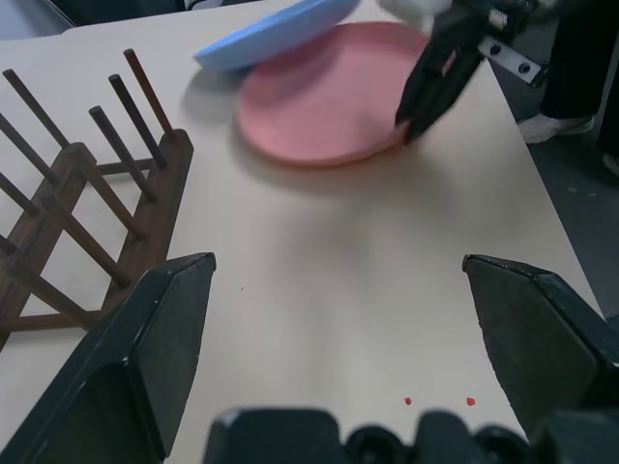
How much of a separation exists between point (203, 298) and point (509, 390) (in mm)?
73

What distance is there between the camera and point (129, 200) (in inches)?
11.83

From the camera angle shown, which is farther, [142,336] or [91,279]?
[91,279]

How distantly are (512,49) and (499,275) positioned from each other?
0.17 metres

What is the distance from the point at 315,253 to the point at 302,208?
41mm

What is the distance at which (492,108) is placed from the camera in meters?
0.30

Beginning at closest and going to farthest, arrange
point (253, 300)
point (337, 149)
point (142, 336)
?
1. point (142, 336)
2. point (253, 300)
3. point (337, 149)

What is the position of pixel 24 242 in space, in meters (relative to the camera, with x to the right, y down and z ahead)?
(-0.202, 0.006, 0.268)

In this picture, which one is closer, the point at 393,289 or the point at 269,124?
the point at 393,289

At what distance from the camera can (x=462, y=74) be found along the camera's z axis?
0.23 metres

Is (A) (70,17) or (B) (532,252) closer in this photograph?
(B) (532,252)

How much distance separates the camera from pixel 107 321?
0.218ft

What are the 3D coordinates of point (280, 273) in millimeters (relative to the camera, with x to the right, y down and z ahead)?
(-18, 24, 239)

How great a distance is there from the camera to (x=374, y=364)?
7.68 inches

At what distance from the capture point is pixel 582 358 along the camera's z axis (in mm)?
62

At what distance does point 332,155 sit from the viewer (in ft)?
0.95

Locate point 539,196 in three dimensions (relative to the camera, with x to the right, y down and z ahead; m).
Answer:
(0.149, -0.024, 0.247)

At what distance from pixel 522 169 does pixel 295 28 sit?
0.738 feet

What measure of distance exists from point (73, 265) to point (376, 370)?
22.1cm

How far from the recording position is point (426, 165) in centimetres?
27.7

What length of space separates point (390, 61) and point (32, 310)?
35.6 cm

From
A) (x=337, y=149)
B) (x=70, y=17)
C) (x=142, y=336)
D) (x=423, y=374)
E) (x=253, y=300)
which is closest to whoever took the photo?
(x=142, y=336)

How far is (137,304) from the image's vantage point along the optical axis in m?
0.07
